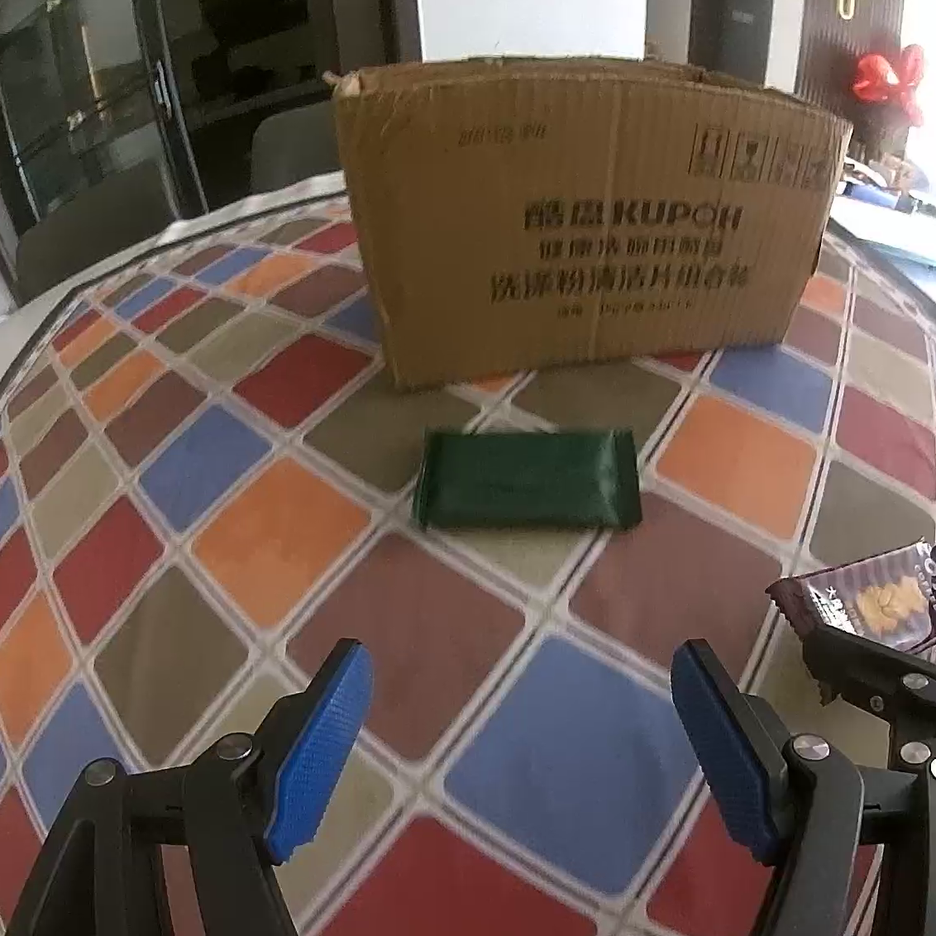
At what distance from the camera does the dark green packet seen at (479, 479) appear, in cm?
It's 20.1 cm away.
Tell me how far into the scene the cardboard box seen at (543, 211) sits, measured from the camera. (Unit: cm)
I'd say 18.0 cm.
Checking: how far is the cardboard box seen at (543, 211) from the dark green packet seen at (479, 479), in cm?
The distance is about 11.4 cm.
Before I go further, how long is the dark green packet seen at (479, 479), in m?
around 0.088 m
